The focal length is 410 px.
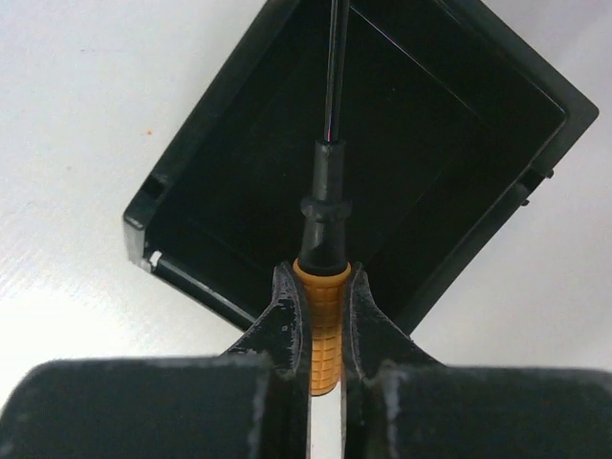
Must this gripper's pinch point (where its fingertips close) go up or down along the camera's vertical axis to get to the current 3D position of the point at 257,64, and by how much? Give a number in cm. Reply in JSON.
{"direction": "up", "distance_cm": 7.5}

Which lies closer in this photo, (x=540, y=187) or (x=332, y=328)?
(x=332, y=328)

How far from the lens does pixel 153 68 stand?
214 mm

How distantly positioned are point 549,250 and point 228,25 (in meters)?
0.217

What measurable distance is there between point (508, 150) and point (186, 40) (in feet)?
0.538

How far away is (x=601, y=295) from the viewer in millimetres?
240

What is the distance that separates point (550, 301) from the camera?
243 mm

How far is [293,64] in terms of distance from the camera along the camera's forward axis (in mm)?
206

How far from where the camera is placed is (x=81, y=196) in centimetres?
23.3

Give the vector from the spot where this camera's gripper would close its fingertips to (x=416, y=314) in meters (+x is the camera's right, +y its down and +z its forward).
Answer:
(0.037, 0.018, 0.018)

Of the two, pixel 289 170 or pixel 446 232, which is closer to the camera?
pixel 446 232

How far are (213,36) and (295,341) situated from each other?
17.8 cm

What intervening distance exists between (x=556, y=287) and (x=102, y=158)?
27.1cm

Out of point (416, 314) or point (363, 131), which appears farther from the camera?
point (363, 131)

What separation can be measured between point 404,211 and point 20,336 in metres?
0.241

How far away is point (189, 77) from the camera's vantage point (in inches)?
8.45

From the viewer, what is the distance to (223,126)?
165 millimetres

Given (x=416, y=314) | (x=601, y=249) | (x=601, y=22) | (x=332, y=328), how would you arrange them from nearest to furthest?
1. (x=332, y=328)
2. (x=416, y=314)
3. (x=601, y=22)
4. (x=601, y=249)

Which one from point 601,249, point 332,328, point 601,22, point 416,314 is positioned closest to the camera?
point 332,328

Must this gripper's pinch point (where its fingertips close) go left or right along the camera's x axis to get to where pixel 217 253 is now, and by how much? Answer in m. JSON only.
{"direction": "left", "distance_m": 0.055}

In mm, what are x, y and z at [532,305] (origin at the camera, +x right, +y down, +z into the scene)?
(139, 47, 243)

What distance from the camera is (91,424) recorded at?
3.3 cm

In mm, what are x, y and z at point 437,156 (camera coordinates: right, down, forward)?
(71, -39, 217)

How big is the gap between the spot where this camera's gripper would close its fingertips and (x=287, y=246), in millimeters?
88

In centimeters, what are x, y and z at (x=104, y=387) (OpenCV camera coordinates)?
(-1.6, 1.3, 3.4)

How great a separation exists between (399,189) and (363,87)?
0.186 feet

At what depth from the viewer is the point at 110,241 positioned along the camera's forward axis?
0.240 m
